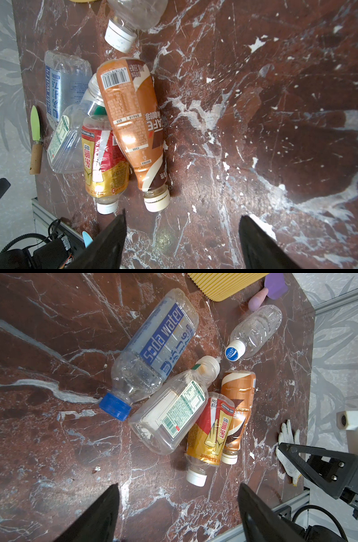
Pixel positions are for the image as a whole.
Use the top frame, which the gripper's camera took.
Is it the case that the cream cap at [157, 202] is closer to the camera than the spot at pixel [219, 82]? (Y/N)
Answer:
N
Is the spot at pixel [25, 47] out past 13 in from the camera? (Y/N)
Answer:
Y
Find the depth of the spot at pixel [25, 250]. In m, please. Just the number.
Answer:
0.355
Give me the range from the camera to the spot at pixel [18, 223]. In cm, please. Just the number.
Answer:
56.0
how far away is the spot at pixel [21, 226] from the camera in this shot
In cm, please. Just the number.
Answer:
56.7
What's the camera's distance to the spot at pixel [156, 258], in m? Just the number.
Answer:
0.232
